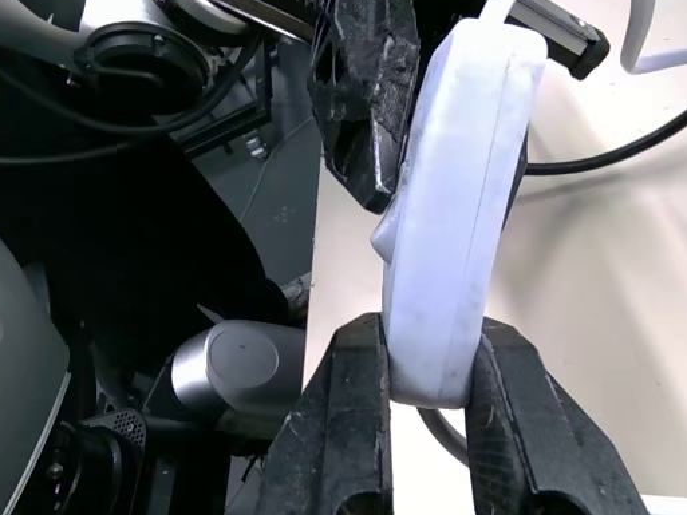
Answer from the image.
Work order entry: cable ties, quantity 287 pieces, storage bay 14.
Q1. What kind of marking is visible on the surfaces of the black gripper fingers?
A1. The black gripper fingers bear pale scuffs and scratches.

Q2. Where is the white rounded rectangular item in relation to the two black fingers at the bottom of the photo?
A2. The lower end of the white item is between the two black fingers.

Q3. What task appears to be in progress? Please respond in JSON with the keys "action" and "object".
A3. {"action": "gripping", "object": "white rounded rectangular item"}

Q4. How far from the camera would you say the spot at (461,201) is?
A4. about 7.4 centimeters

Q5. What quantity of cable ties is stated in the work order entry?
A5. 287 pieces

